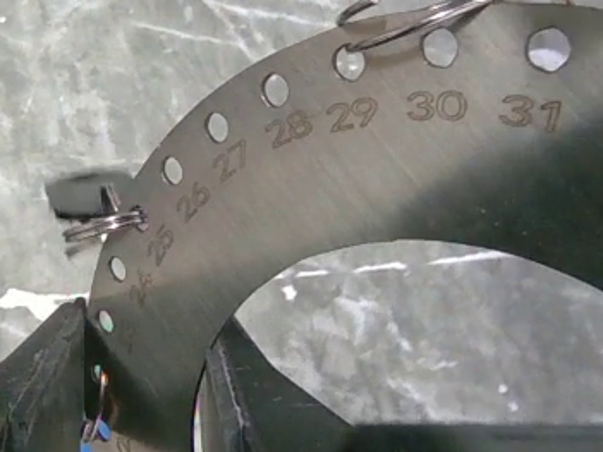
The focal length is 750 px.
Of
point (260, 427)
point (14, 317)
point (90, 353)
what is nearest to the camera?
point (260, 427)

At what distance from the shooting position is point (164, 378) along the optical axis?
0.126 m

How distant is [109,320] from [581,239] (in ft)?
0.260

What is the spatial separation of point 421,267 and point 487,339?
2.00 inches

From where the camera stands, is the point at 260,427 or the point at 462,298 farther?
the point at 462,298

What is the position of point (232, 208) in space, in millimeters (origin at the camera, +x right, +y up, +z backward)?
(-11, 3, -112)

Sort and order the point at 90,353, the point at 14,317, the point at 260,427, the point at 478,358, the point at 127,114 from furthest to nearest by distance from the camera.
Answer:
1. the point at 478,358
2. the point at 127,114
3. the point at 14,317
4. the point at 90,353
5. the point at 260,427

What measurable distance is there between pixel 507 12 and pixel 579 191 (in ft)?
0.069

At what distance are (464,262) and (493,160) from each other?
1.084 feet

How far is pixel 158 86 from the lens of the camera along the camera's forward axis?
0.390m

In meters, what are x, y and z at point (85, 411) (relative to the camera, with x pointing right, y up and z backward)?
(-0.038, -0.033, -0.127)

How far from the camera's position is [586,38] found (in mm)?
84

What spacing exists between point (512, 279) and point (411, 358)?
70 millimetres

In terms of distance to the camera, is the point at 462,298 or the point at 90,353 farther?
the point at 462,298

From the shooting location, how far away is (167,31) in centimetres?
39.4

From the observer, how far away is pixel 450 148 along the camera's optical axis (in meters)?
0.092

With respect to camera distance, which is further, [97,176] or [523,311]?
[523,311]

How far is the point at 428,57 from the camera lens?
0.302ft

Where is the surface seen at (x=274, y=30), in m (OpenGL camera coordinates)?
(-0.016, 0.106, -0.407)

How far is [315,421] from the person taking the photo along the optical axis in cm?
8.7

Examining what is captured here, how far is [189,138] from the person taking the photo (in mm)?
112

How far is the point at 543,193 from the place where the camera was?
8.8 cm

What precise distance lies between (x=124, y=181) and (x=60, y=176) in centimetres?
3.3
